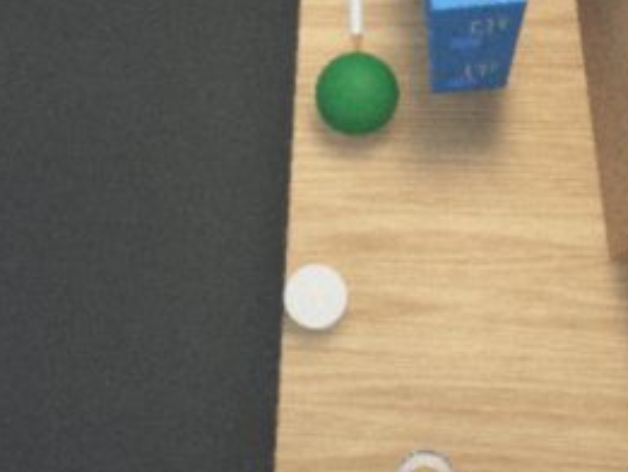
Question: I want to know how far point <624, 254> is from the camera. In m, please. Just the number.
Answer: 0.765

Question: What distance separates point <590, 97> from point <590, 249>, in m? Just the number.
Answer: 0.119

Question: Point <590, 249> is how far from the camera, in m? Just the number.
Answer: 0.809

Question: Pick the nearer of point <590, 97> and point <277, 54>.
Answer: point <590, 97>

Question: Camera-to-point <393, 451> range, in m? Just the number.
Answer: 0.805

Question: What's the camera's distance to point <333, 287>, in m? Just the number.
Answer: 0.800

